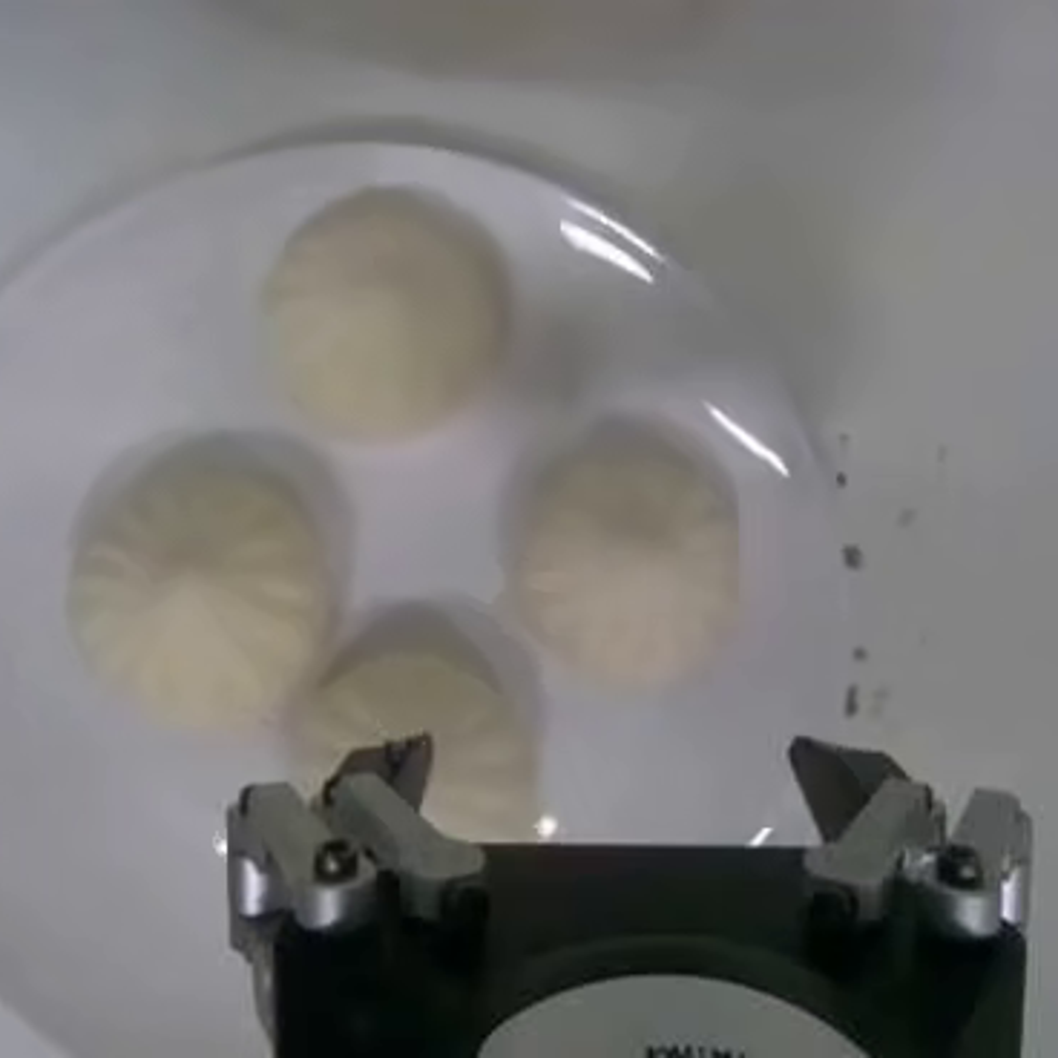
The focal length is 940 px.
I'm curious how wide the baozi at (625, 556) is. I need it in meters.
Approximately 0.084 meters.
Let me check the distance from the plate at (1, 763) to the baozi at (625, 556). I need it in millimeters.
Approximately 212 millimeters.
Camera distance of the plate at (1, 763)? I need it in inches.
Approximately 11.4 inches.
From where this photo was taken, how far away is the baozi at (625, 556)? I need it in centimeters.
Approximately 34.2 centimeters.
